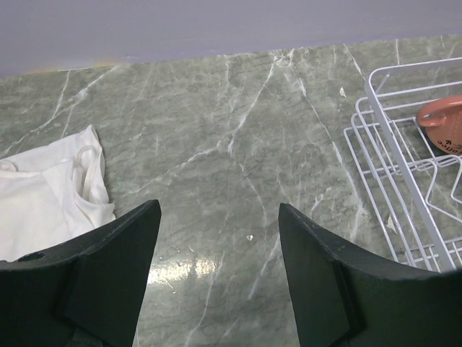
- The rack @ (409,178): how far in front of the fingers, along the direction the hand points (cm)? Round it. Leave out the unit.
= 7
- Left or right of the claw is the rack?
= right
